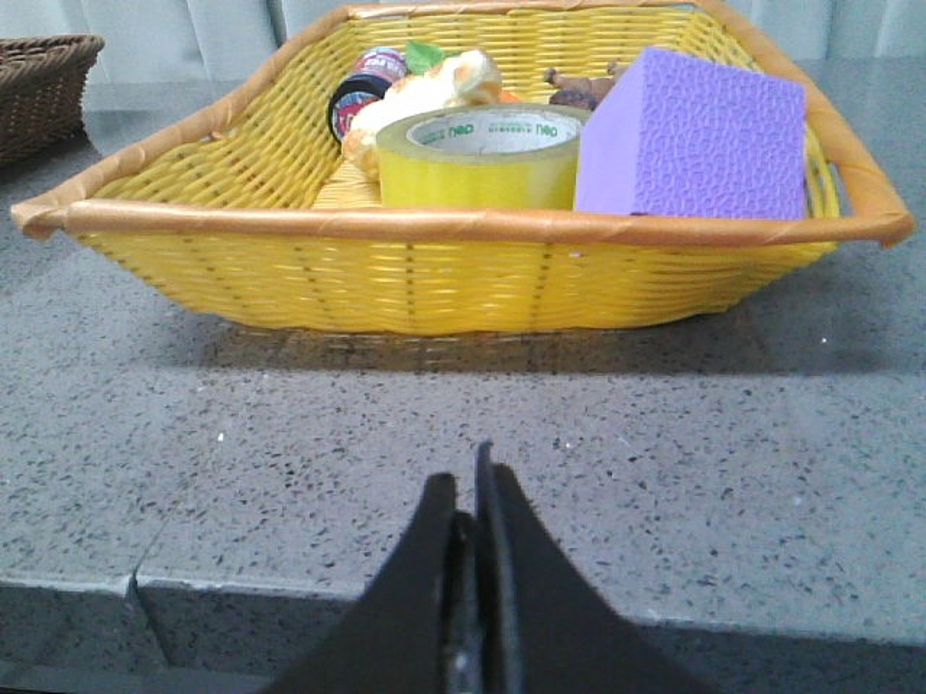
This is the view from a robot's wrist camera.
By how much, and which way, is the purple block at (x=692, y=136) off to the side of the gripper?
0.074 m to the right
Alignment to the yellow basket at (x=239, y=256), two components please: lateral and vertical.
0.083 m to the left, then 0.006 m up
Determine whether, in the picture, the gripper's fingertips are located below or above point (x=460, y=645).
Above
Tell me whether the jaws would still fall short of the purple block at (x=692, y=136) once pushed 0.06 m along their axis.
Yes
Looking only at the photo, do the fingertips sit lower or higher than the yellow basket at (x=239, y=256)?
Lower
